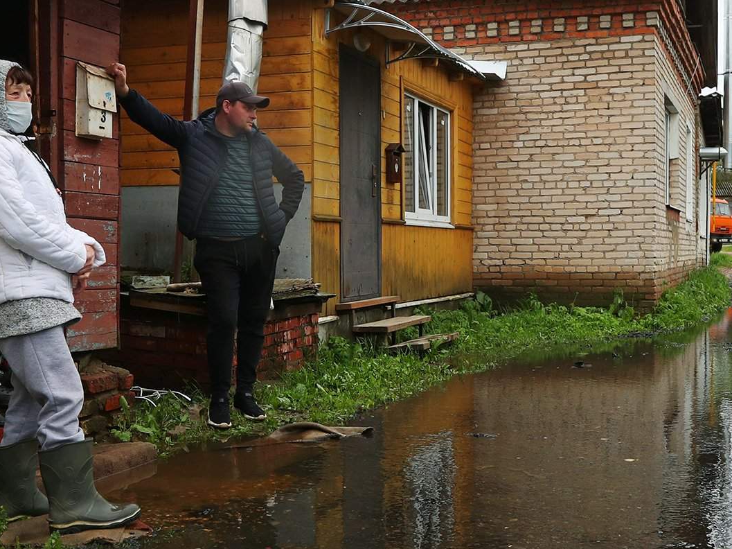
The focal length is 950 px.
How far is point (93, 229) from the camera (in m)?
5.26
